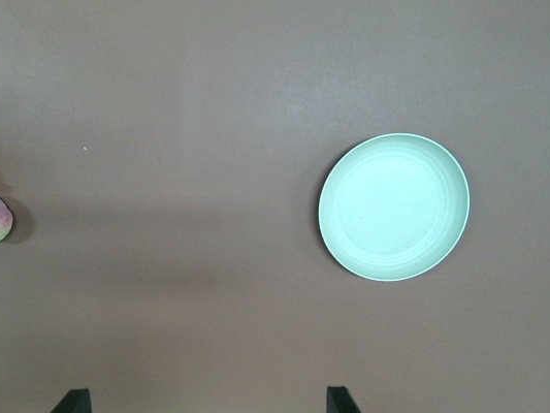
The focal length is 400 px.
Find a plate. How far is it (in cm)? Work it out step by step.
Position in the image: (394, 198)
Edge pixels: (319, 207), (468, 207)
Apparent size = 468 − 319 = 149 px
True size ≈ 22.2 cm
Distance from the camera = focal length × true size / apparent size = 400 × 22.2 / 149 = 59.6 cm
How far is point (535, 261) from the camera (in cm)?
62.6
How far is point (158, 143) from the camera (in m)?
0.61
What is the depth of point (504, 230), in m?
0.62
